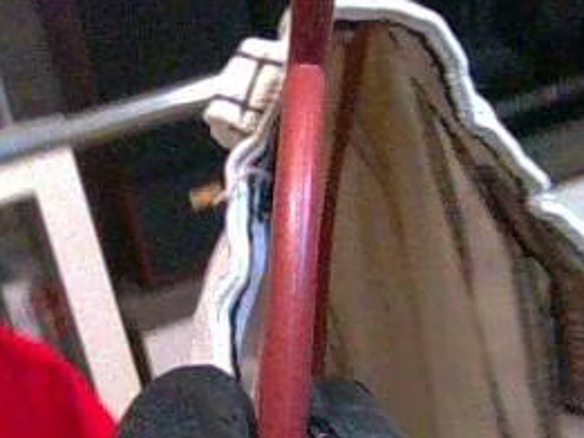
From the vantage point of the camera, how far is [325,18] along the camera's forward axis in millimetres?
89

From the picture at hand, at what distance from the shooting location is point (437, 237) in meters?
0.15

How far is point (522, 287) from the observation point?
14.2 centimetres

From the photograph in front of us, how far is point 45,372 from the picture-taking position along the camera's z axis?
535 mm

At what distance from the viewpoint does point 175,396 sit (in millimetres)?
79

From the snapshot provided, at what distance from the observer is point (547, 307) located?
0.14 meters

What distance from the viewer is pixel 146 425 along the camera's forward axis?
0.07 m

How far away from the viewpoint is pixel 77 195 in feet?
3.67

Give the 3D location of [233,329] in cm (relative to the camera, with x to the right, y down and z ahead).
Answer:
(-0.7, 1.2, 10.1)

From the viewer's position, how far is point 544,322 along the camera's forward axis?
0.14m
